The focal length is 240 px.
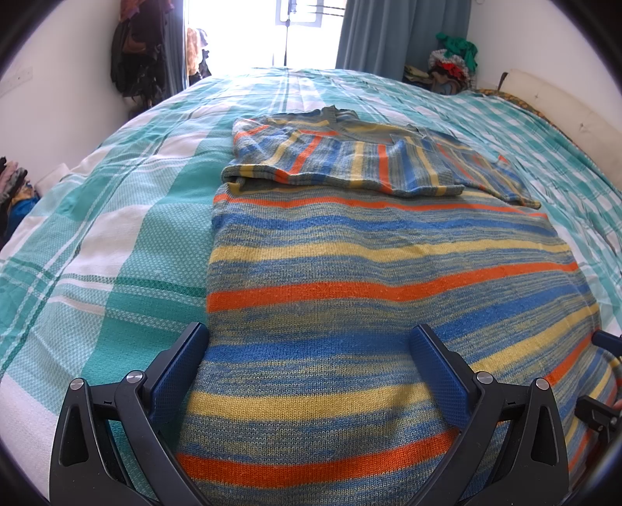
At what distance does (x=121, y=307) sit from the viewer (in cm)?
9.6

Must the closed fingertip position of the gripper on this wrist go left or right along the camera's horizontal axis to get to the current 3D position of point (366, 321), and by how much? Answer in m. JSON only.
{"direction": "right", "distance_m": 0.026}

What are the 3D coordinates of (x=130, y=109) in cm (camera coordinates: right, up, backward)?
(-160.7, 134.0, -139.8)

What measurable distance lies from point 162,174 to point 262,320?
192 millimetres

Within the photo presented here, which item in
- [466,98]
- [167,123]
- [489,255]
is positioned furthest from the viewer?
[466,98]

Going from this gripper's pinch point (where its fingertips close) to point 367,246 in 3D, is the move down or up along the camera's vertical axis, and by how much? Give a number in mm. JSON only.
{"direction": "up", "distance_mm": 41}

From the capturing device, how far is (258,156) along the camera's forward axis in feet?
0.675

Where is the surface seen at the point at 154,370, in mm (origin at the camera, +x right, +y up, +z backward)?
(-55, -40, -66)

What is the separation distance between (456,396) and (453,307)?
57 millimetres

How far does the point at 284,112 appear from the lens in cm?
33.4

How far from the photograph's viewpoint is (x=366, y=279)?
11.7 cm

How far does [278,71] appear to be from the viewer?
33.48 inches

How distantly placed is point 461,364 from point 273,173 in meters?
0.177

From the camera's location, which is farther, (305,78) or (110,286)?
(305,78)

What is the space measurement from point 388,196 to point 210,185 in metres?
0.149

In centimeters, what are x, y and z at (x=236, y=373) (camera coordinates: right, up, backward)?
(-2.8, -4.6, -8.4)

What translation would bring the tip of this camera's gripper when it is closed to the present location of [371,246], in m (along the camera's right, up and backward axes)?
(0.037, 0.041, -0.003)

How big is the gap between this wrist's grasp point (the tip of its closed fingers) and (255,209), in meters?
0.078

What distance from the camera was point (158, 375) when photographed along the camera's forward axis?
6.4cm

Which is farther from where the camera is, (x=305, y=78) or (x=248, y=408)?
(x=305, y=78)

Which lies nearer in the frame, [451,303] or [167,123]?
[451,303]

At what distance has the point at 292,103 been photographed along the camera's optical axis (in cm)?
38.2

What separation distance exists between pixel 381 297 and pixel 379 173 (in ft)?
0.474

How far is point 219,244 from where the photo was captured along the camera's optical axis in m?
0.127

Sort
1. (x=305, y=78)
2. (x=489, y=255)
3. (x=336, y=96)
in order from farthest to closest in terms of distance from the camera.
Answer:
(x=305, y=78) → (x=336, y=96) → (x=489, y=255)

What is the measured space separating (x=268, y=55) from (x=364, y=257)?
2.808m

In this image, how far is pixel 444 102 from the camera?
91.9cm
